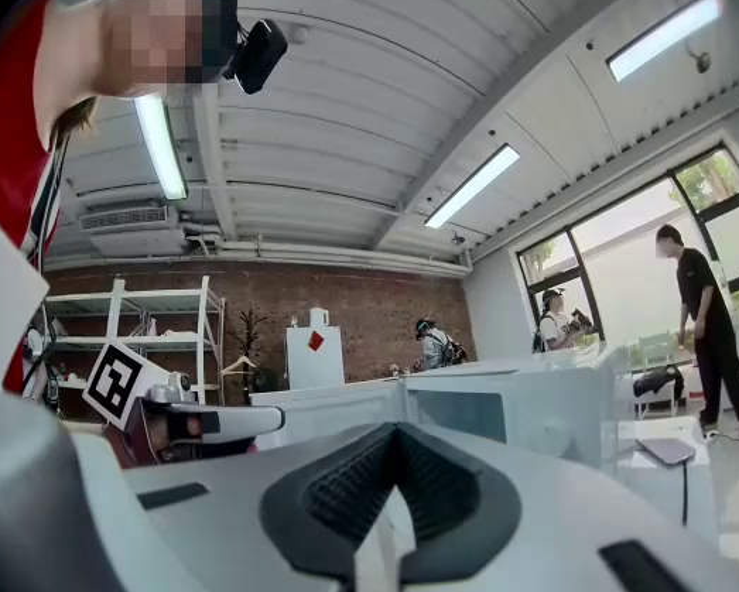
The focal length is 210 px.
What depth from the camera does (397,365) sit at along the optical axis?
8.984ft

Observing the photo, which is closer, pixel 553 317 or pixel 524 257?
pixel 553 317

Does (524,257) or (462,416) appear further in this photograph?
(524,257)

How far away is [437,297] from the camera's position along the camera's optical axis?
3374mm

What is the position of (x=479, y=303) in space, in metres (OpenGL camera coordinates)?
(1.838, -0.094, -3.276)

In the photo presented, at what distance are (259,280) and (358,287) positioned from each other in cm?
127.8

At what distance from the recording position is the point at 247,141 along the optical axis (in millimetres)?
1447

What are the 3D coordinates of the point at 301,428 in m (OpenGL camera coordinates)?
(-0.145, -0.267, -0.381)

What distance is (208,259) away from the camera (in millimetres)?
2337

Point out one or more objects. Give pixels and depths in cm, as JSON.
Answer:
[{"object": "microwave", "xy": [509, 406], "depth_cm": 20.9}]

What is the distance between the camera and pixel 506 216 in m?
2.55

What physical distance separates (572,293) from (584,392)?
3092 millimetres

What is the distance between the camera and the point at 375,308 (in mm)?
2937

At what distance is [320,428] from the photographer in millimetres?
390

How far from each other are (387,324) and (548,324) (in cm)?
195.9

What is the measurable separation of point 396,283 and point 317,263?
120.0 centimetres

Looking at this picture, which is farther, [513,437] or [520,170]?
[520,170]

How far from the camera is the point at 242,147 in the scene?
4.868 ft
